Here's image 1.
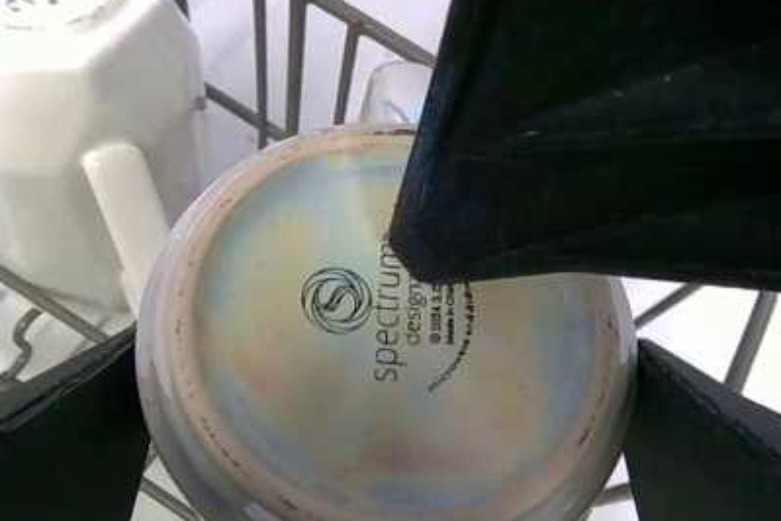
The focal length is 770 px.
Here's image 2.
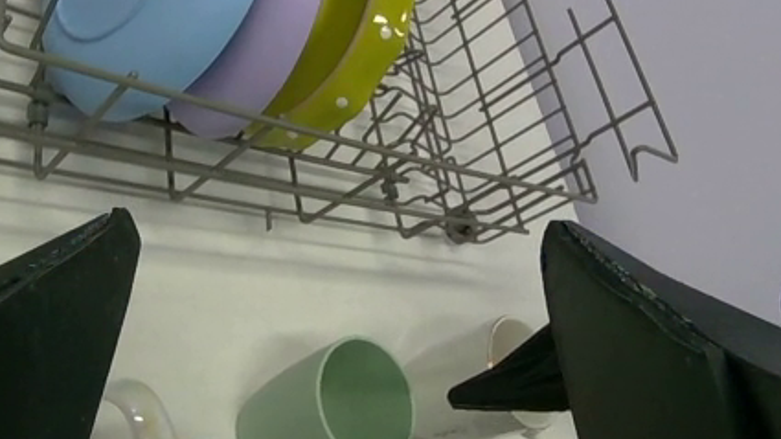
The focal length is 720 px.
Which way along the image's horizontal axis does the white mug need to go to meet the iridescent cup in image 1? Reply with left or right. Right.
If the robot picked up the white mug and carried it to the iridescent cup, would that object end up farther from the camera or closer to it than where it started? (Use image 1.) Closer.
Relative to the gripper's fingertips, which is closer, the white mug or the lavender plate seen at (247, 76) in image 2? The lavender plate.
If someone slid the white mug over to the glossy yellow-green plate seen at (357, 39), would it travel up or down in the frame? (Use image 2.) Up.
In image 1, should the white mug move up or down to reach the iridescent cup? Down.
